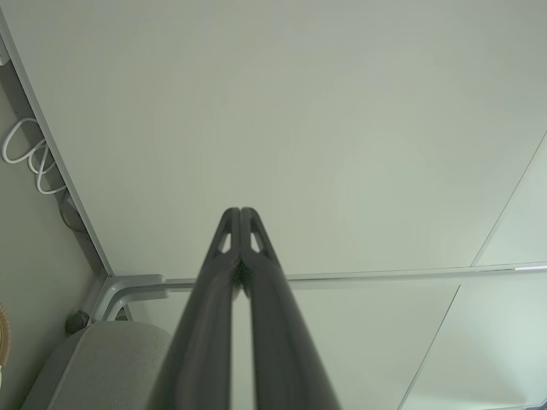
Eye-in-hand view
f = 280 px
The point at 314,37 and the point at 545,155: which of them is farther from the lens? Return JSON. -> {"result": "point at 545,155"}
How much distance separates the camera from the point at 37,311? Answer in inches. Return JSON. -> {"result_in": 24.0}
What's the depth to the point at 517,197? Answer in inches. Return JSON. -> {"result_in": 30.4}
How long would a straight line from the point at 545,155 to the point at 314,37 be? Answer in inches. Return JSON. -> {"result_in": 25.5}
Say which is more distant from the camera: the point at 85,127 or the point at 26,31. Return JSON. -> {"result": "point at 85,127"}
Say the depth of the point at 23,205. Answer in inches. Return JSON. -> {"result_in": 22.9}
